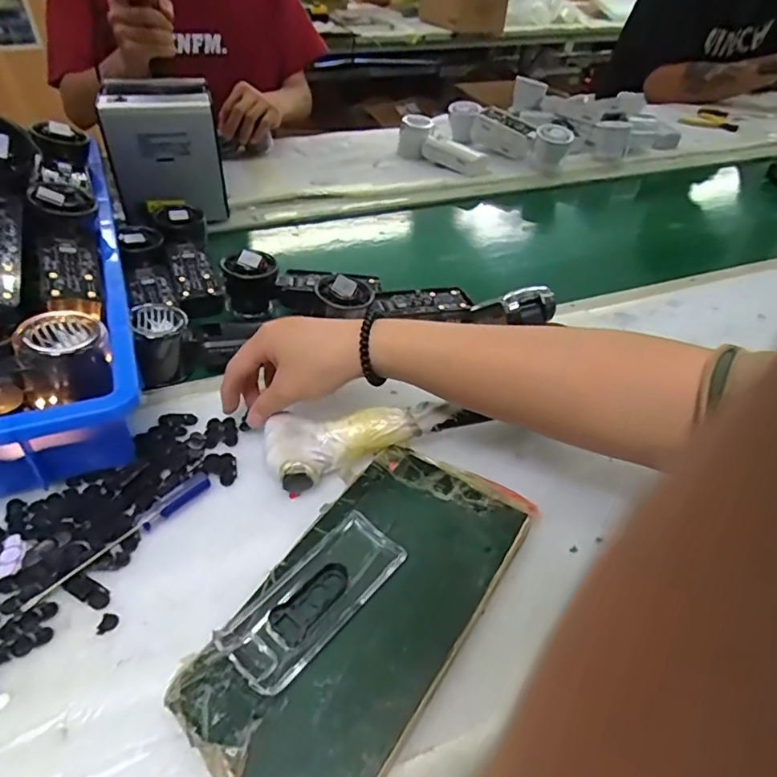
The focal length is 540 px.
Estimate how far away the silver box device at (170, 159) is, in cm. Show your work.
Edge pixels: (144, 79), (144, 223)
Physical size parallel to the image plane ~ 18.3 cm
Apparent size = 223 - 79 = 144 px
Depth = focal length * physical size / apparent size = 540 * 18.3 / 144 = 68.6 cm
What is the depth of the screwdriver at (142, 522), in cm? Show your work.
Edge pixels: (14, 614), (209, 477)
Physical size parallel to the image plane ~ 15.3 cm
Apparent size = sqrt((209 - 14)**2 + (614 - 477)**2) = 238 px
Depth = focal length * physical size / apparent size = 540 * 15.3 / 238 = 34.7 cm
